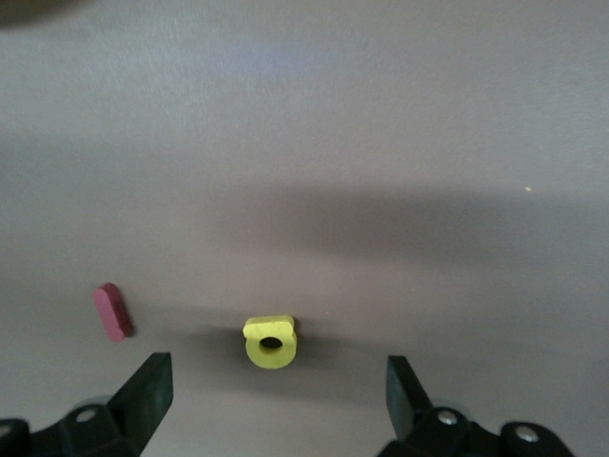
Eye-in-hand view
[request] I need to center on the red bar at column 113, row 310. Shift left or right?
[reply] left
